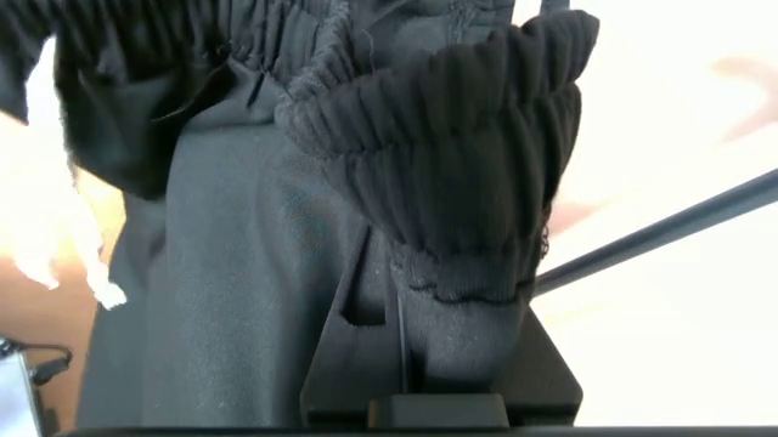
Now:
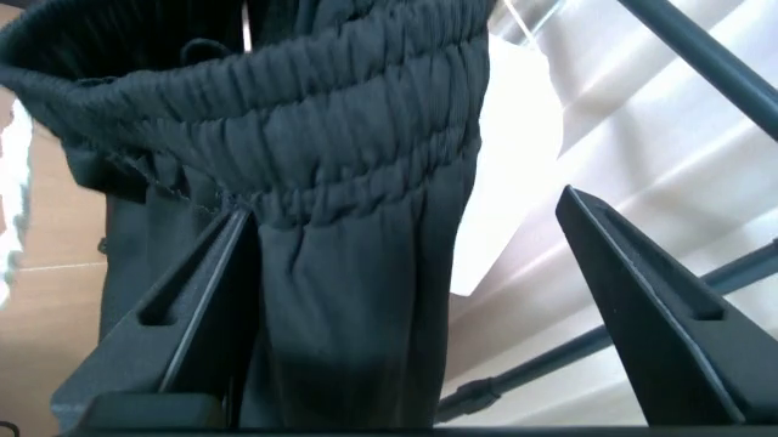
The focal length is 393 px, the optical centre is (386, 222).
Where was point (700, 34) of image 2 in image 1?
out of view
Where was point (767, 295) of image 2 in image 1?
out of view
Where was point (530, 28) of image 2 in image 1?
out of view
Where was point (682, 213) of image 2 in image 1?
[752, 80]
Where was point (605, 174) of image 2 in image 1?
[655, 39]
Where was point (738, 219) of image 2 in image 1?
out of view
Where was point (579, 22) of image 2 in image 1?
out of view
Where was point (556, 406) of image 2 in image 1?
[582, 298]
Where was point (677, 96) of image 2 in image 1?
out of view
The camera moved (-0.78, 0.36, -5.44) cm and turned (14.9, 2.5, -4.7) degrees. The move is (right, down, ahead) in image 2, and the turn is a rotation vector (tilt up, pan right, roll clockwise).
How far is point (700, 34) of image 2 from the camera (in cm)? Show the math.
In image 1: out of view, so can't triangulate
Estimated depth ≈ 32.3 cm
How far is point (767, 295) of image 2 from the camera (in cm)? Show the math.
In image 1: out of view, so can't triangulate
Estimated depth ≈ 41.0 cm
